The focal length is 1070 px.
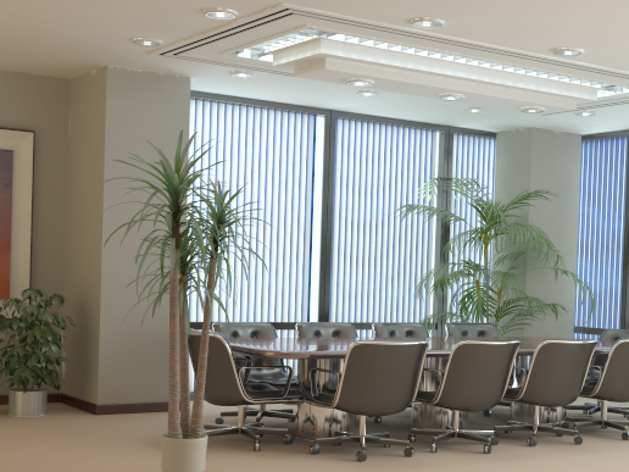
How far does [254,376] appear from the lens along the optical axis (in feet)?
30.3

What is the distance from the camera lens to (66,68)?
32.1 ft

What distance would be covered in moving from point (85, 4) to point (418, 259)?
19.3ft

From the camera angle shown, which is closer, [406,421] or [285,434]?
[285,434]

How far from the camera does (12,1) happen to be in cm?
738

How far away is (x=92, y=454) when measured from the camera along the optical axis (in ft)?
24.5

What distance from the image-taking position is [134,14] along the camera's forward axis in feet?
24.8

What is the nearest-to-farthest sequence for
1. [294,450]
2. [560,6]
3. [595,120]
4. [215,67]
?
1. [560,6]
2. [294,450]
3. [215,67]
4. [595,120]

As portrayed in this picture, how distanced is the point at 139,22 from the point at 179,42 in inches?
24.7

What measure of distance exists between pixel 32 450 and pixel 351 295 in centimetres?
492

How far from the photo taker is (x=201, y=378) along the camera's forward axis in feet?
19.1

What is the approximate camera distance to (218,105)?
10999 millimetres

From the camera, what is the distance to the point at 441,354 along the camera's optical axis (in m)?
8.21

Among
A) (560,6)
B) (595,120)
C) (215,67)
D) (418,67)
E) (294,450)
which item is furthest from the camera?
(595,120)

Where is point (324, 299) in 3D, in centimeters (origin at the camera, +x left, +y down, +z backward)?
(-11, 68, -1146)

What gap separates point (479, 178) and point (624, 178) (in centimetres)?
165

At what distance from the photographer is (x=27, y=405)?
9.21 m

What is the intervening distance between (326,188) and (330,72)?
318 centimetres

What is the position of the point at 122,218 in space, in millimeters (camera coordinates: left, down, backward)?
(1684, -143, -9586)

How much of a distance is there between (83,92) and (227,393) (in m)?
3.62

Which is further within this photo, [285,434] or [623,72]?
[623,72]

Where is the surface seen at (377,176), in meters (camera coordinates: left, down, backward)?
(-0.70, -0.66, -12.02)

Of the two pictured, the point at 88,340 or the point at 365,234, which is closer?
the point at 88,340
